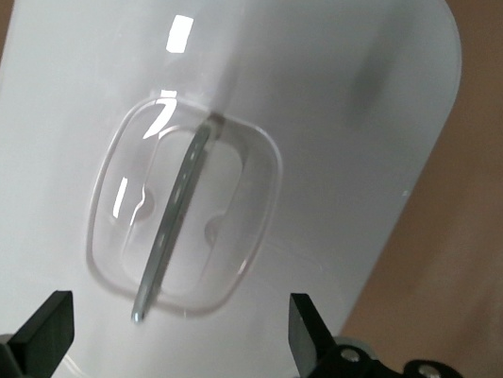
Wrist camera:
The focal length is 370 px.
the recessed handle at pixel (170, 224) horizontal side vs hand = left
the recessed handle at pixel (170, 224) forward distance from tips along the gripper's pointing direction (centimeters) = 8
